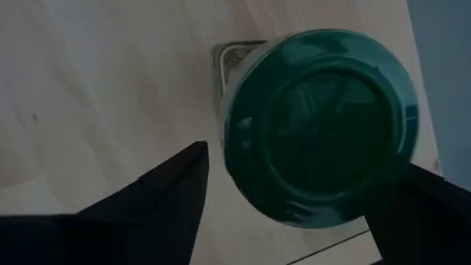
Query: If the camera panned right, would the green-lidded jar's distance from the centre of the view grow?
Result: no
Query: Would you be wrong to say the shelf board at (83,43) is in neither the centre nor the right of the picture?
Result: no
